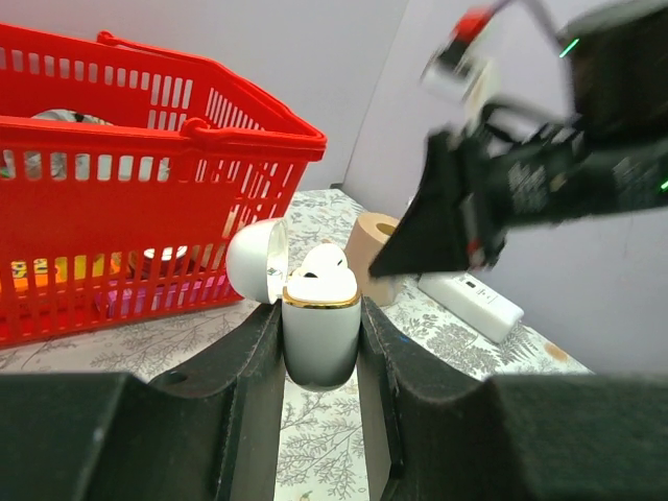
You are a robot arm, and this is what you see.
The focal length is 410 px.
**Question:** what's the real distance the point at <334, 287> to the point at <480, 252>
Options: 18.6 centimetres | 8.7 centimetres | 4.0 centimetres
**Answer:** 18.6 centimetres

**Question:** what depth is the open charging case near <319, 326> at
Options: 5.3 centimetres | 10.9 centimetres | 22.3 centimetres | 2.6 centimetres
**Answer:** 10.9 centimetres

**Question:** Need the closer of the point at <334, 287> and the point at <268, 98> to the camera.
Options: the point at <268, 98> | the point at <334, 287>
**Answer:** the point at <334, 287>

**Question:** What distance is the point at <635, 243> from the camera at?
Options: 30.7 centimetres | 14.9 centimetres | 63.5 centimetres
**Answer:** 63.5 centimetres

